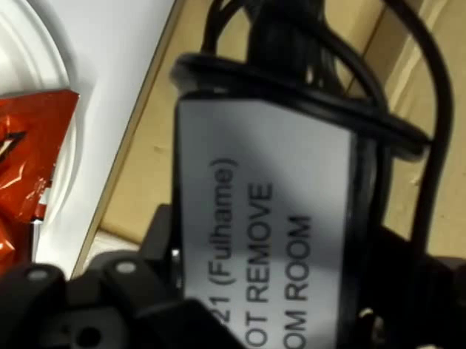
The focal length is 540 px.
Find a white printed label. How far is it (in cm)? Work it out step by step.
Pixel: (263, 170)
Edges: (182, 226), (345, 226)
Size in pixels = 345 - 182 = 163 px
Real size: about 3.9 cm
Depth = focal length * real size / size in pixels = 540 * 3.9 / 163 = 12.9 cm
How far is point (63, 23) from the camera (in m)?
0.33
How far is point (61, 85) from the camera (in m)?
0.32
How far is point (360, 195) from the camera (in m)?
0.13
